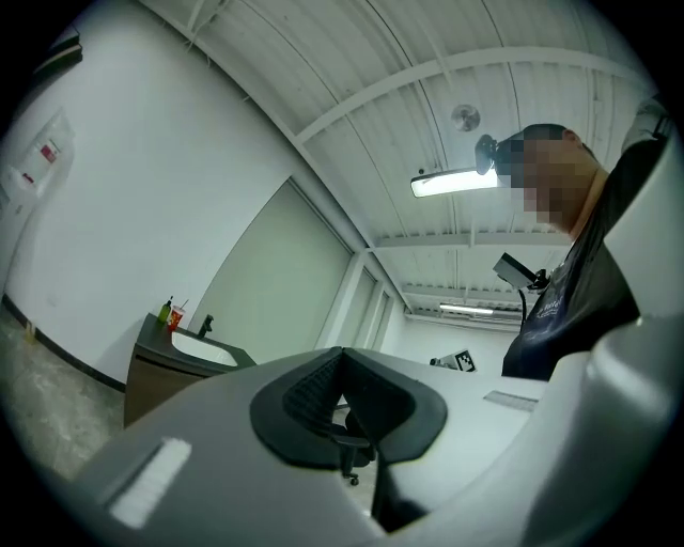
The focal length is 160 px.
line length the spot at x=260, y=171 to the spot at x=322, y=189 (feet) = 3
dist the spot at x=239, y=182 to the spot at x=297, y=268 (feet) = 4
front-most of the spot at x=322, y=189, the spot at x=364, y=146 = spot at x=364, y=146
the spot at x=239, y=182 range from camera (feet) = 4
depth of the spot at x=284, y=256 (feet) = 6
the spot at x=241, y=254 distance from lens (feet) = 4
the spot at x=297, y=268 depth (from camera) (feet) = 6
